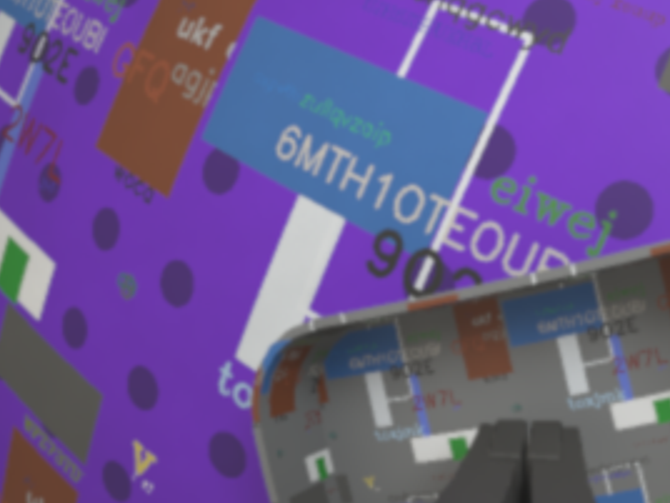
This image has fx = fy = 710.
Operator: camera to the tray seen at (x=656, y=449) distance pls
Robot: Around 14.6cm.
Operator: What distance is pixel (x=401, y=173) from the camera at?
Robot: Around 18.1cm.
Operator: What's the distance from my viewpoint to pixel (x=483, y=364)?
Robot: Around 16.6cm.
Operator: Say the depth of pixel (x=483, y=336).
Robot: Around 16.6cm.
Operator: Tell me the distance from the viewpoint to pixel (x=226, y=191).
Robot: Around 20.8cm.
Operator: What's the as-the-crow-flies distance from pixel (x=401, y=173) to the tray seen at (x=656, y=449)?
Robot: Around 9.3cm.
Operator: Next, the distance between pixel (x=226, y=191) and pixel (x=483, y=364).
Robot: Around 9.0cm.
